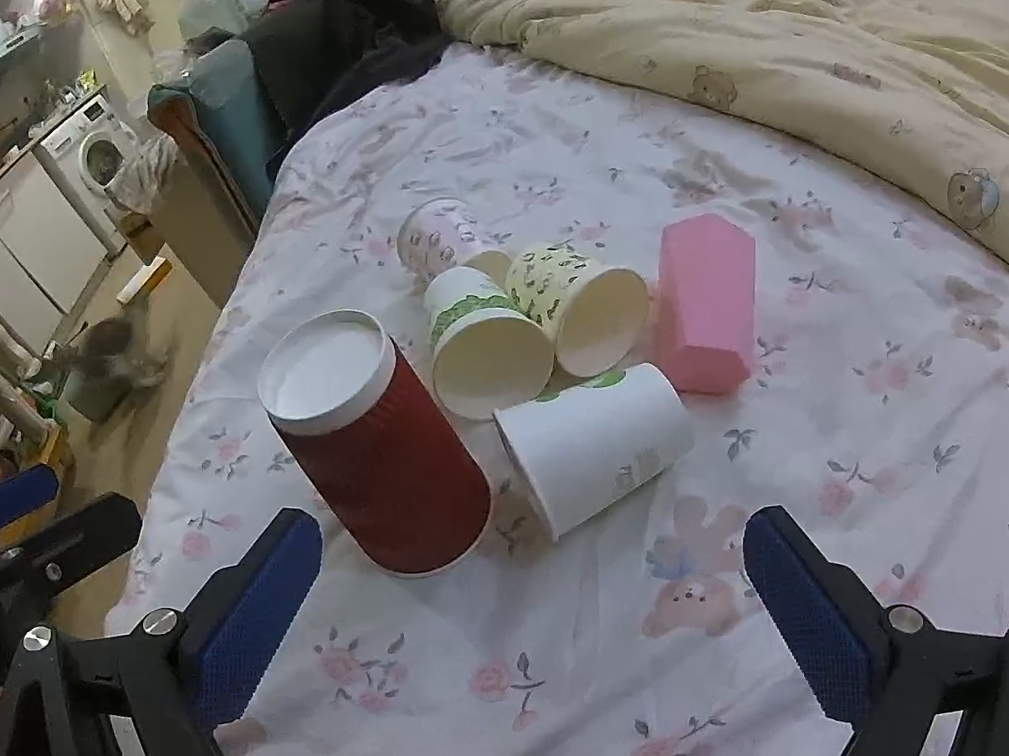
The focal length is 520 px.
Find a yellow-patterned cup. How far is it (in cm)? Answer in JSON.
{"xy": [586, 305], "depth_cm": 28.5}
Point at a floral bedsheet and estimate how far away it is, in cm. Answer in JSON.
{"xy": [521, 709], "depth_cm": 19.7}
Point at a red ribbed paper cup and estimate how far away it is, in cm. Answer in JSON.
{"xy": [354, 415], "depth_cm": 18.1}
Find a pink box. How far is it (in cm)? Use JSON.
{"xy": [708, 256], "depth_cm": 28.8}
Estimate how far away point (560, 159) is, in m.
0.49
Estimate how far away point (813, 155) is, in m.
0.39
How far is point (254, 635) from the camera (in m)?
0.08
